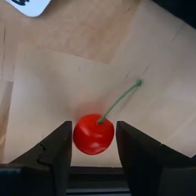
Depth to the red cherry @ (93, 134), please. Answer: approximately 0.099 meters
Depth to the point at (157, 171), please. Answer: approximately 0.064 meters
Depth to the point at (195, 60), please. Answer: approximately 0.103 meters
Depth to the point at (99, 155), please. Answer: approximately 0.154 meters
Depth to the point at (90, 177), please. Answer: approximately 0.161 meters
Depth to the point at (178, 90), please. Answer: approximately 0.119 meters
